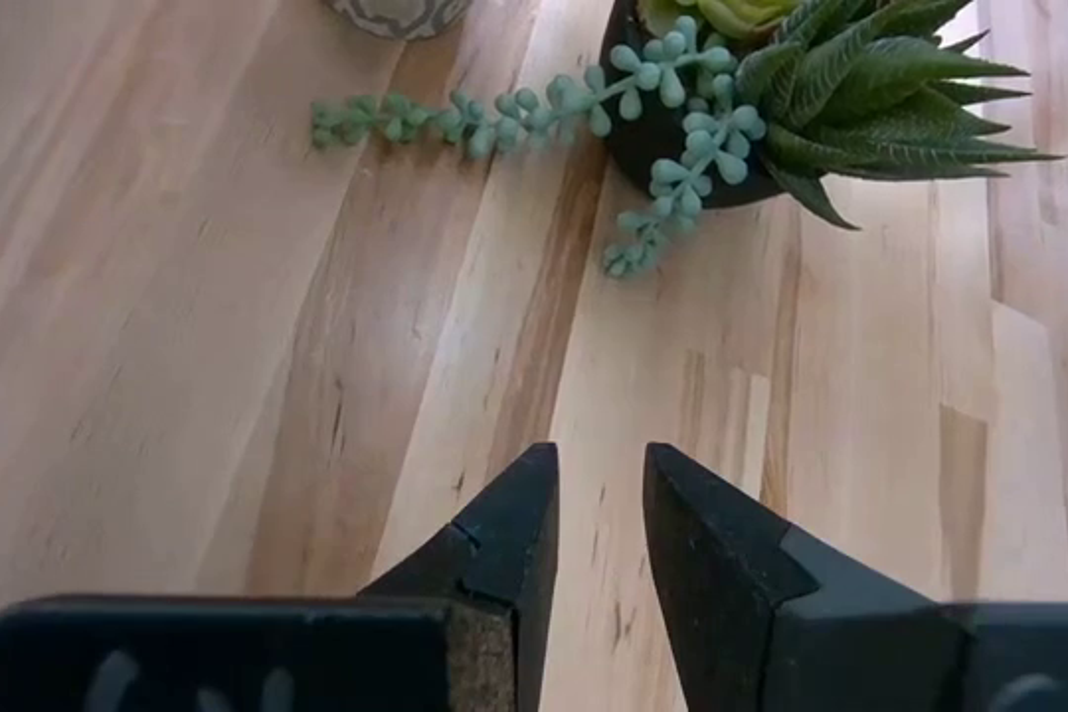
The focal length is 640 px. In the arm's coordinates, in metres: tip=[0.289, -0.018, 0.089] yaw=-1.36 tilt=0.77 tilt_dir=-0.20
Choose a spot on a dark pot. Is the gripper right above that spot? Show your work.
Dark pot: pixel (649, 139)
Spot straight below the gripper: (468, 526)
Offset right in the image ≈ 0.049 m
Offset up in the image ≈ 0.128 m
Image right, in the arm's axes = (cos(yaw), sin(yaw)) = (cos(-1.36), sin(-1.36)) = (0.209, -0.978)
Image up, in the arm's axes = (-sin(yaw), cos(yaw)) = (0.978, 0.209)
Move = offset right × image right + offset up × image up = 0.049 × (0.209, -0.978) + 0.128 × (0.978, 0.209) = (0.135, -0.021) m
Goal = tip + move = (0.289, -0.018) + (0.135, -0.021) = (0.424, -0.039) m
Distance to move = √(0.135² + (-0.021)²) = 0.137 m
Lined up (within 0.02 m)? 0.137 ≥ 0.02, so no
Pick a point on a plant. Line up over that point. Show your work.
Plant: pixel (851, 86)
Spot straight below the gripper: (468, 526)
Offset right in the image ≈ 0.082 m
Offset up in the image ≈ 0.113 m
Image right, in the arm's axes = (cos(yaw), sin(yaw)) = (cos(-1.36), sin(-1.36)) = (0.209, -0.978)
Image up, in the arm's axes = (-sin(yaw), cos(yaw)) = (0.978, 0.209)
Move = offset right × image right + offset up × image up = 0.082 × (0.209, -0.978) + 0.113 × (0.978, 0.209) = (0.128, -0.057) m
Goal = tip + move = (0.289, -0.018) + (0.128, -0.057) = (0.417, -0.075) m
Distance to move = √(0.128² + (-0.057)²) = 0.140 m
Lined up to begin with (within 0.02 m)? 0.140 ≥ 0.02, so no
